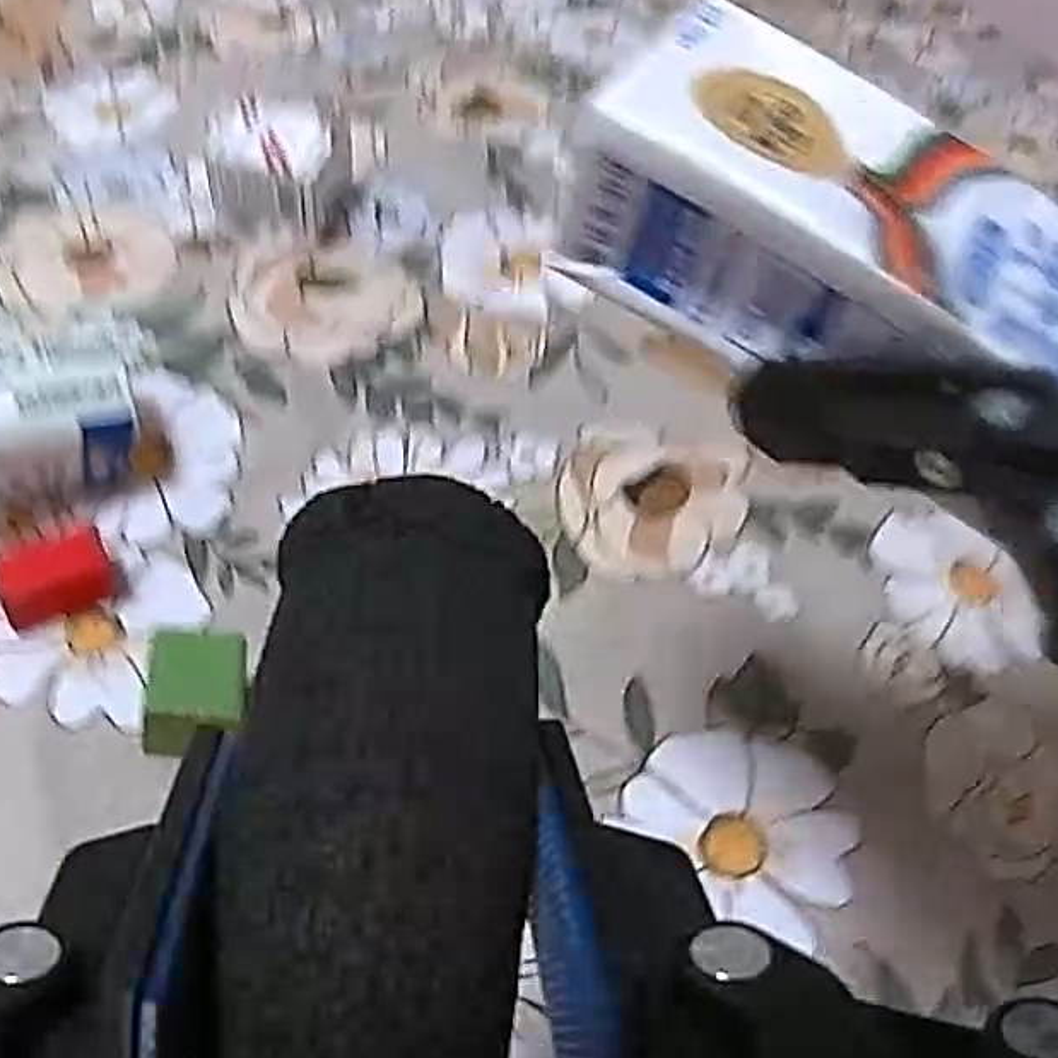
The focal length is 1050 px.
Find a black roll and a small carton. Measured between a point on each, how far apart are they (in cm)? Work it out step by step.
Black roll: pixel (378, 811), depth ≈ 9.3 cm
Small carton: pixel (759, 200), depth ≈ 14.1 cm
Difference across the image ≈ 9.0 cm
Depth difference = 14.1 - 9.3 = 4.8 cm
Straight-line distance = sqrt(difference across the image^2 + depth difference^2) = sqrt(9.0^2 + 4.8^2) = 10.2 cm
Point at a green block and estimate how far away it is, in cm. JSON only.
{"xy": [199, 672], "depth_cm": 30.3}
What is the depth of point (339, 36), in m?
0.625
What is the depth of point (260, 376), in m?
0.419
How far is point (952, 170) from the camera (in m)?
0.151
